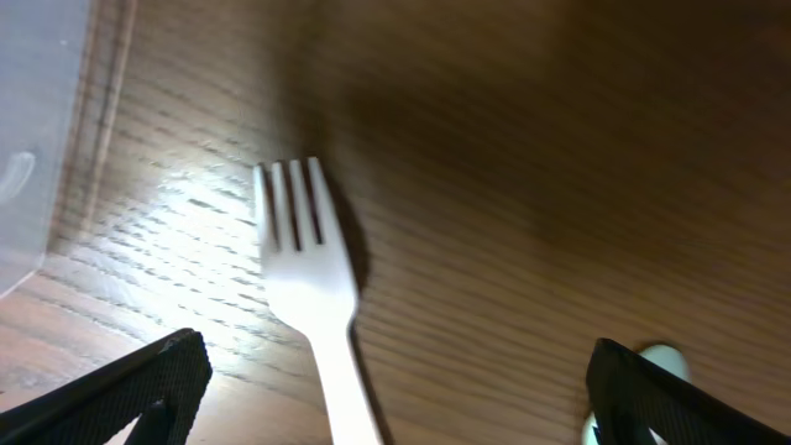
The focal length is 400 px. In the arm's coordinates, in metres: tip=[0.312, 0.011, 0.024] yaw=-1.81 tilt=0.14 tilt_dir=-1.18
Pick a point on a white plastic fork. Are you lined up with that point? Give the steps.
White plastic fork: pixel (312, 288)
Going straight down, the gripper lands at: (378, 288)
Offset right in the image: about -0.020 m
Offset up in the image: about 0.005 m
Image right, in the arm's axes = (cos(yaw), sin(yaw)) = (cos(-1.81), sin(-1.81)) = (-0.237, -0.972)
Image up, in the arm's axes = (-sin(yaw), cos(yaw)) = (0.972, -0.237)
Move = offset right * image right + offset up * image up = -0.020 * (-0.237, -0.972) + 0.005 * (0.972, -0.237) = (0.010, 0.018) m
Goal = tip + move = (0.312, 0.011) + (0.010, 0.018) = (0.322, 0.029) m
Distance to move = sqrt(0.010^2 + 0.018^2) = 0.021 m
Lined up (within 0.02 m)? 0.021 >= 0.02, so no
